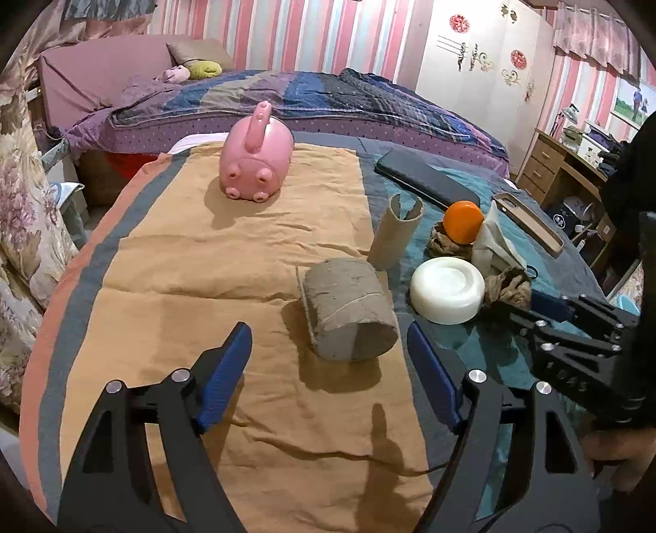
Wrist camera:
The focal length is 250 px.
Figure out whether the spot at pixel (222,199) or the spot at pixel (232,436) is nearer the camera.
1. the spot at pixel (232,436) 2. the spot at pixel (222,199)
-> 1
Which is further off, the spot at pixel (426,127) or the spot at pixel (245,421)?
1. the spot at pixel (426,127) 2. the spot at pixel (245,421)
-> 1
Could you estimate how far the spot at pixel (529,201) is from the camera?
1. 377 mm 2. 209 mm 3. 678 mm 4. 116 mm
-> 1
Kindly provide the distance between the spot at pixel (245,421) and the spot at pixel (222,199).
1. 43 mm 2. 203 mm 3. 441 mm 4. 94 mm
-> 2
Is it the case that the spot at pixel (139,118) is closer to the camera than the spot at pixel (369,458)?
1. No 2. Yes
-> 1
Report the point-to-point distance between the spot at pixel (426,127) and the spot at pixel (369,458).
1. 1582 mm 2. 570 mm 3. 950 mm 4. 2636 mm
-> 3
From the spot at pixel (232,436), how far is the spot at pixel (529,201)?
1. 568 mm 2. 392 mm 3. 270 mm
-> 1
